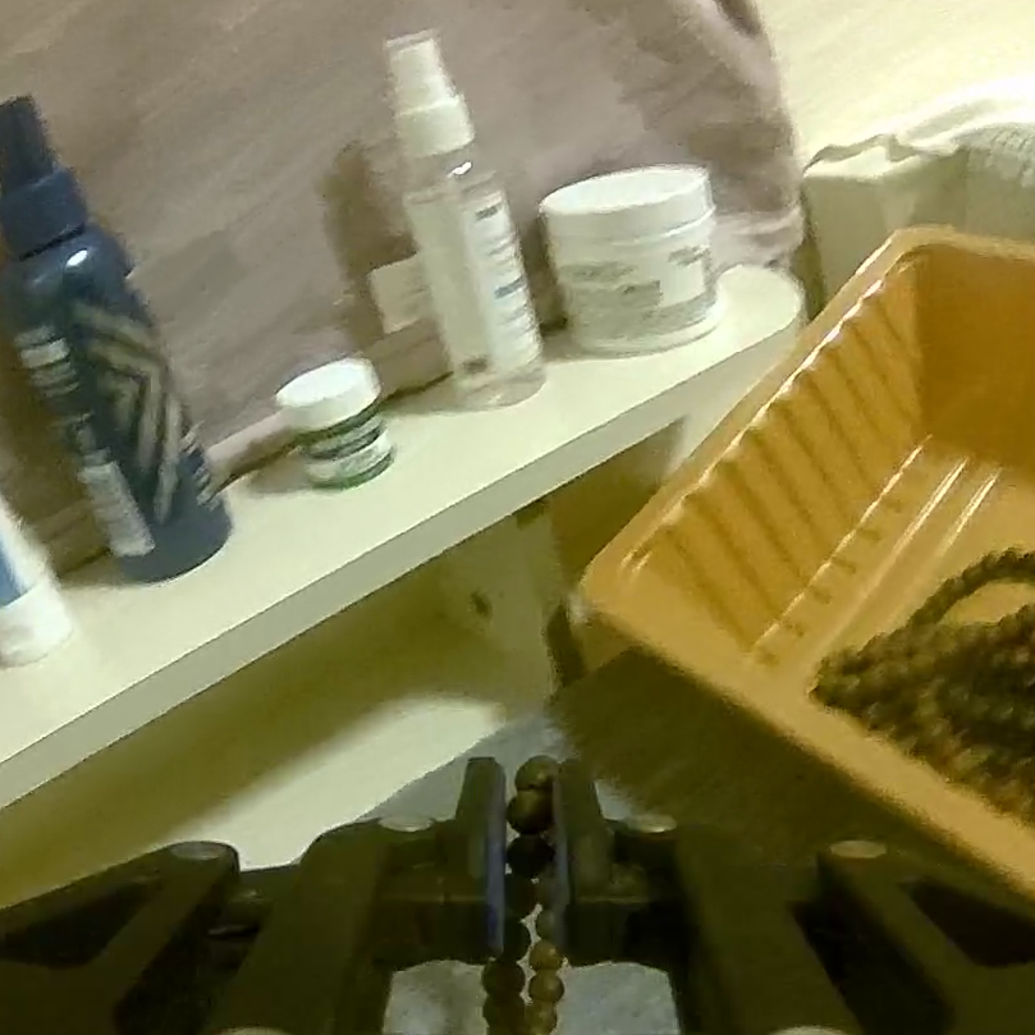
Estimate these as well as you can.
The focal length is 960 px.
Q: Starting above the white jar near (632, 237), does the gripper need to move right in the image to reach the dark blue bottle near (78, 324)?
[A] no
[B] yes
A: [A]
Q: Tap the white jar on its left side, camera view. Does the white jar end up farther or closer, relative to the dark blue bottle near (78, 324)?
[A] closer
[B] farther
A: [B]
